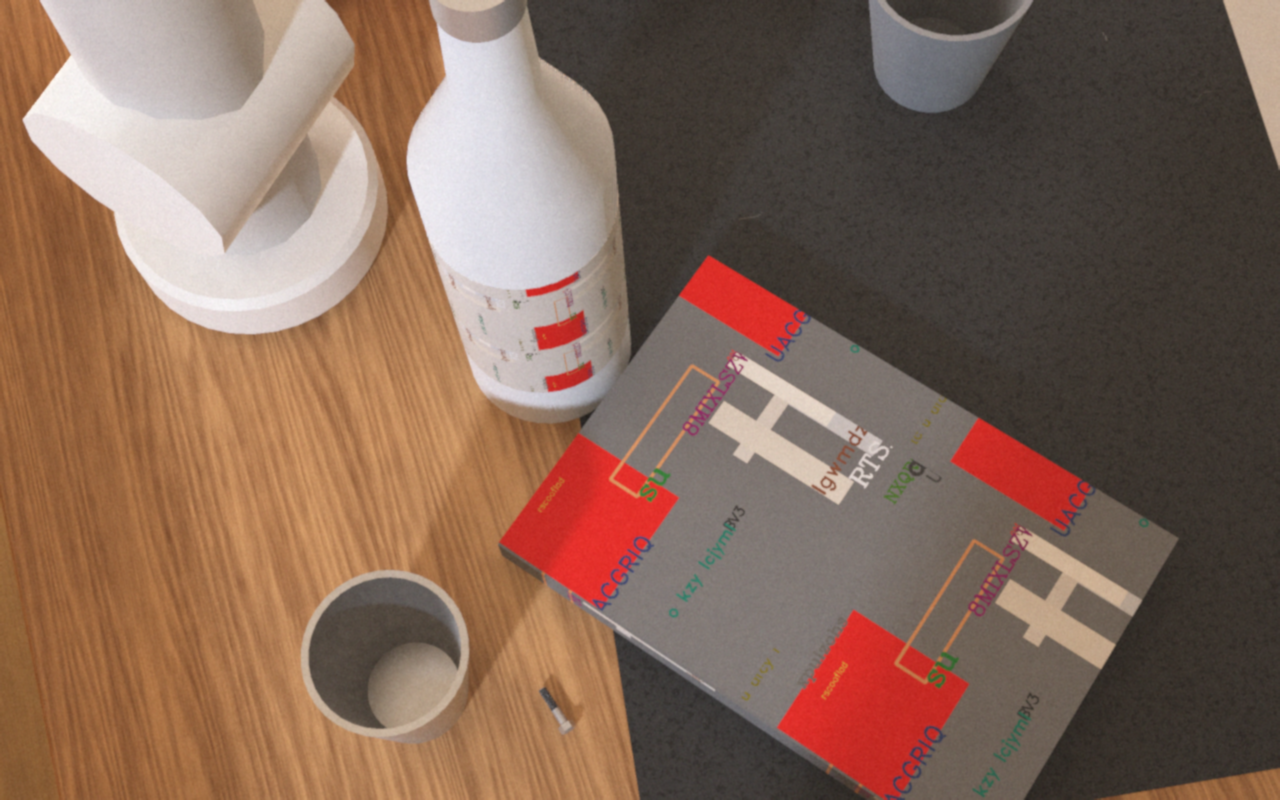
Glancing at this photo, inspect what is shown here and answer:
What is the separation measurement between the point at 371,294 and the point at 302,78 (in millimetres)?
138

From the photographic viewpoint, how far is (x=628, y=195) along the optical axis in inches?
32.28

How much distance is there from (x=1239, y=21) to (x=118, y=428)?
1.27 meters

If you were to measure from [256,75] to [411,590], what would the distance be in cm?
21.5

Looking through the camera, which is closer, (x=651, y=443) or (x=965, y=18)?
(x=651, y=443)

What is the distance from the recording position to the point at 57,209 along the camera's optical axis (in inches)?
32.53

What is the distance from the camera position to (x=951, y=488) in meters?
0.74

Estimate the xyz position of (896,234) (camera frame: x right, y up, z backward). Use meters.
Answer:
(0.123, 0.079, -0.809)

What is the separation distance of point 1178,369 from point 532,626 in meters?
0.32

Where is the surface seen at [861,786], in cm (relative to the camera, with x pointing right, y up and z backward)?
(9.2, -16.0, -70.1)

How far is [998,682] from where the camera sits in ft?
2.34

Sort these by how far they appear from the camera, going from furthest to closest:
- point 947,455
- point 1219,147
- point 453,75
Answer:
point 1219,147, point 947,455, point 453,75

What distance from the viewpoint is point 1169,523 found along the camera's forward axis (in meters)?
0.76

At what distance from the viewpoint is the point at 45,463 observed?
780 mm

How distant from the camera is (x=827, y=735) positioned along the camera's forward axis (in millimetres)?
707

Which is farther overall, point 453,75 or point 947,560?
point 947,560

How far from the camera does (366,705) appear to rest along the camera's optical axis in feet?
2.38

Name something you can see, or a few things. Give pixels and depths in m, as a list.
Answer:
- bottle (522,216): 0.596 m
- bolt (557,712): 0.729 m
